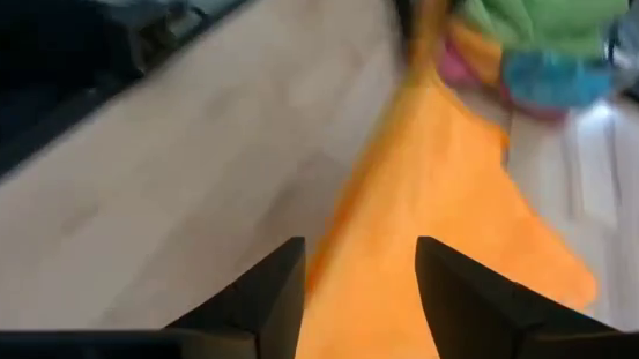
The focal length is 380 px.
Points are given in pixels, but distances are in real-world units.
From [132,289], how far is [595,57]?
53.0cm

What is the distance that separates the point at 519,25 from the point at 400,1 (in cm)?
32.6

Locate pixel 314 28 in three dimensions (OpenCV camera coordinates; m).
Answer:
(-0.005, -0.173, 0.435)

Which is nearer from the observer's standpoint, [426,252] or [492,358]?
[492,358]

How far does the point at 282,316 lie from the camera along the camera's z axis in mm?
79

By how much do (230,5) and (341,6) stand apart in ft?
0.47

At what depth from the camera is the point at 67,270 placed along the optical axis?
8.62 inches

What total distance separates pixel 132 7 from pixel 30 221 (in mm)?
169

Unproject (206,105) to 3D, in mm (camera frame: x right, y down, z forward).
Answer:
(-95, -62, 322)

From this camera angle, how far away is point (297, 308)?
0.311 feet

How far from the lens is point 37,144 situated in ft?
0.85

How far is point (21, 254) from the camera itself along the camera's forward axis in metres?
0.22

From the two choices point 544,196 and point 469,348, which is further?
point 544,196

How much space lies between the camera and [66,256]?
0.22 meters

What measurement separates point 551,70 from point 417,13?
338 millimetres

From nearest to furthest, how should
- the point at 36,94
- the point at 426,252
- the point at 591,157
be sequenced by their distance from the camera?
the point at 426,252, the point at 36,94, the point at 591,157

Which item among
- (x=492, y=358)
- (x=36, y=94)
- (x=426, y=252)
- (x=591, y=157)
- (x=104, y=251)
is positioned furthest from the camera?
(x=591, y=157)

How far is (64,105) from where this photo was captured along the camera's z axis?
0.925 ft

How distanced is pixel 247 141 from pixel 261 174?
3.4 centimetres

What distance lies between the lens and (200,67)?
34.7cm

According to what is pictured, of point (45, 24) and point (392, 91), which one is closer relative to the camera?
point (45, 24)

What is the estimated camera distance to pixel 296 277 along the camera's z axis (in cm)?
8.9

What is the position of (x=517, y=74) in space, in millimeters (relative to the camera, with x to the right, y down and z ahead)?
(224, -119, 419)
